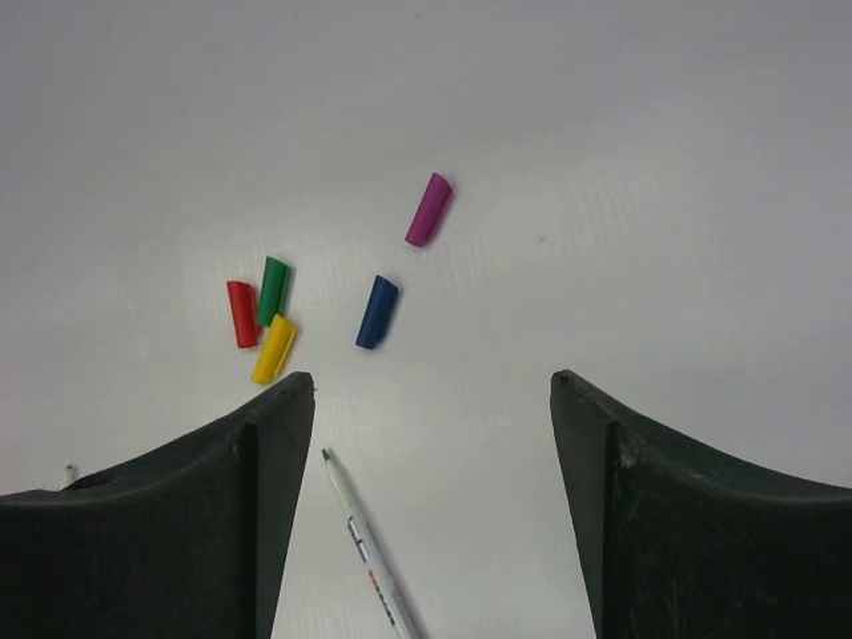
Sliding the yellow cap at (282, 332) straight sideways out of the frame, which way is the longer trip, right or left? right
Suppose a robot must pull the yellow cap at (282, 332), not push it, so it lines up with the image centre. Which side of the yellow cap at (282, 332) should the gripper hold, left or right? right
